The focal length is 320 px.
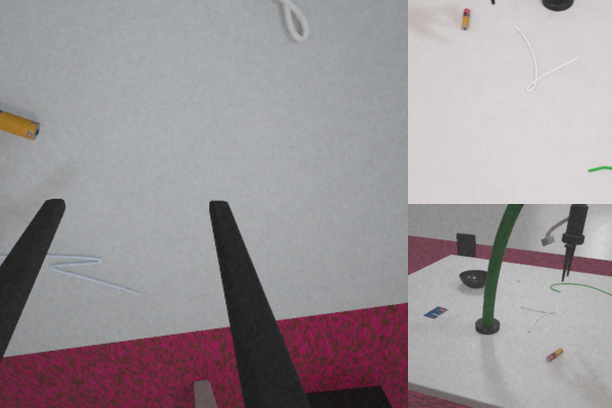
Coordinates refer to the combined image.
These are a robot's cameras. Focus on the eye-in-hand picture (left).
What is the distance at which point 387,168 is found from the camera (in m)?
0.367

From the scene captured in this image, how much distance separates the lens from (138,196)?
360 millimetres

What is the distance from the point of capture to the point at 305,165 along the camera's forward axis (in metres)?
0.355

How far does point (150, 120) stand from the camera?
30.5 cm

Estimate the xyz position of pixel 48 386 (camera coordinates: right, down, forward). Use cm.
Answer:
(-103.8, 118.0, 214.5)

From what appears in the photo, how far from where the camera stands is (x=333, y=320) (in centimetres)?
191.1

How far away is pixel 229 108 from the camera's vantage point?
1.007 feet

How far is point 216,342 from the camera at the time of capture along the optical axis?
196.1 centimetres

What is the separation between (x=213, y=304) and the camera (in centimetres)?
48.3

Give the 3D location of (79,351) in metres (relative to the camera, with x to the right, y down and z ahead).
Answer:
(-0.749, 0.857, 1.934)
